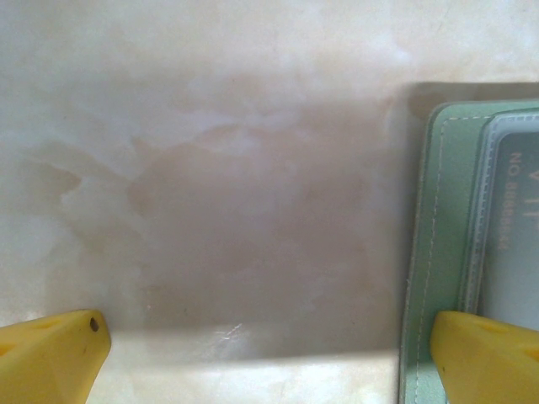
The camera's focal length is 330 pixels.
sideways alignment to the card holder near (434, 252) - right: 4.3 cm
